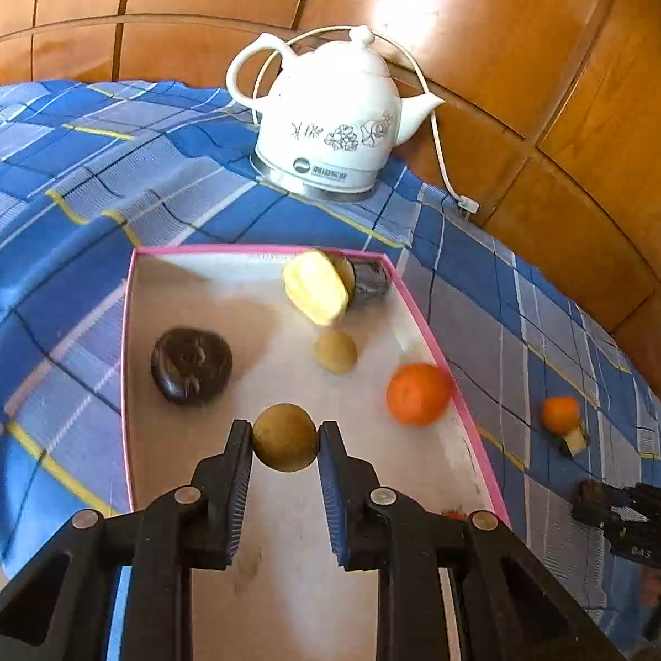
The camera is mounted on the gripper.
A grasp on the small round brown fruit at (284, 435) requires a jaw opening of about 0.9 inches.
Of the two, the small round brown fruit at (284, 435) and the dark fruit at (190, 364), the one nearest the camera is the small round brown fruit.
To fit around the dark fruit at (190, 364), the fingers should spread 1.7 inches.
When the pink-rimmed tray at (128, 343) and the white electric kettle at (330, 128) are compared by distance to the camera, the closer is the pink-rimmed tray.
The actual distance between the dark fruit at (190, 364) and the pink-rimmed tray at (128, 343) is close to 1.4 inches.
